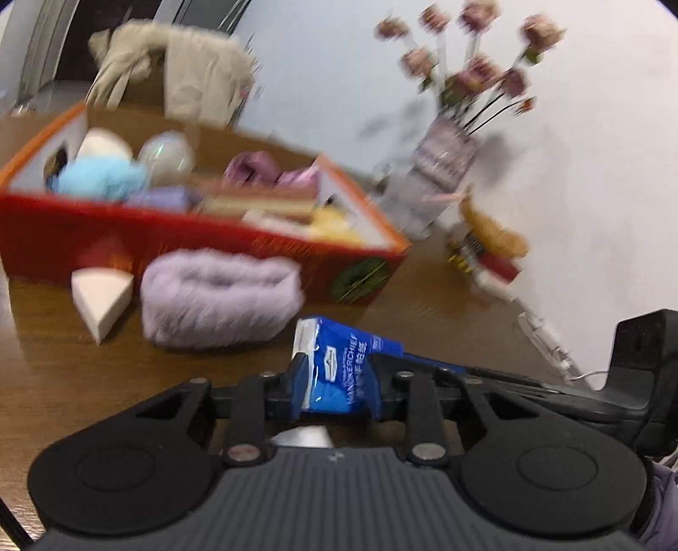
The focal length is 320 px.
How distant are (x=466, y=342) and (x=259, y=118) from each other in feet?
5.425

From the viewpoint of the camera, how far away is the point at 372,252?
0.847 feet

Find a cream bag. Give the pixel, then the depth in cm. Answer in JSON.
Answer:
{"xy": [178, 72], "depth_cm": 73.9}

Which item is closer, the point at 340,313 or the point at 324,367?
the point at 324,367

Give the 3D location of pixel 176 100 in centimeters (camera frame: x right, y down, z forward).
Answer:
(-51.3, -57.5, 78.4)

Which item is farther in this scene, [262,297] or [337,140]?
[337,140]

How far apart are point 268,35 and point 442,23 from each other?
161.4 cm

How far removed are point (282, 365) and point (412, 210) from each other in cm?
44.4

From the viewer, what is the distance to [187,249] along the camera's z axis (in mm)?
180

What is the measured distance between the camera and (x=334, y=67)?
1.102 metres

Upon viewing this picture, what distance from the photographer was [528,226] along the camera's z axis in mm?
625

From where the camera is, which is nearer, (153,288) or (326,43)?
(153,288)

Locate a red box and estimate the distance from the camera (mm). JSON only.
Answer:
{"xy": [106, 237], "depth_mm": 148}

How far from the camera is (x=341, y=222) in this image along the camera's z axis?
0.304 metres

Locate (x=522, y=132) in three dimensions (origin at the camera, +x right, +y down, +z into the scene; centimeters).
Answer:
(44.5, -36.4, 61.0)

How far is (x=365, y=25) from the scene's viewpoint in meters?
0.968

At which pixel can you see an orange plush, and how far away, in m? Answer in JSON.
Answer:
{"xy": [496, 241], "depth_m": 0.526}

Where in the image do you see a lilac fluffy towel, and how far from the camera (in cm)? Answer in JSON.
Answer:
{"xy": [220, 296], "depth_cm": 16.1}

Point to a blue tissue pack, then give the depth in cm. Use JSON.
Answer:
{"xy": [335, 352], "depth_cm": 16.9}

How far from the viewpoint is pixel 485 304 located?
500mm

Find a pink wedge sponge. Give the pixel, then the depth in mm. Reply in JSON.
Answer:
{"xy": [100, 296], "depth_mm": 148}

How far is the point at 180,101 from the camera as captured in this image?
79.3 cm

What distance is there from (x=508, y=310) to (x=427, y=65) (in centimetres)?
53.4
